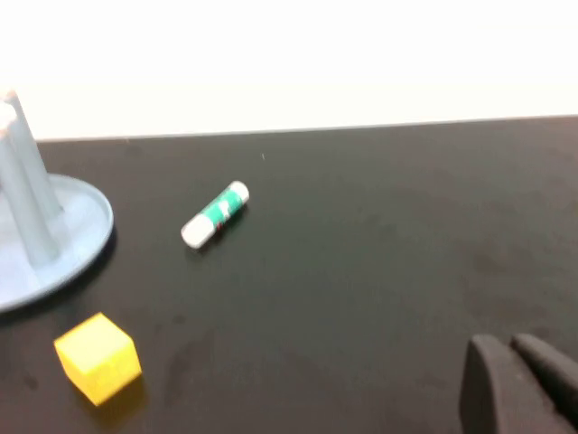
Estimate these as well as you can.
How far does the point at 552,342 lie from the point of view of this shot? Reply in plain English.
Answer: As far as I can tell, the point at 552,342 is 15.3 in from the camera.
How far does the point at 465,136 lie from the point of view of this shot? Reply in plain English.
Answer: As far as I can tell, the point at 465,136 is 24.8 in from the camera.
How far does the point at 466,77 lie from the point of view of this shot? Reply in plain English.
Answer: As far as I can tell, the point at 466,77 is 25.3 in from the camera.
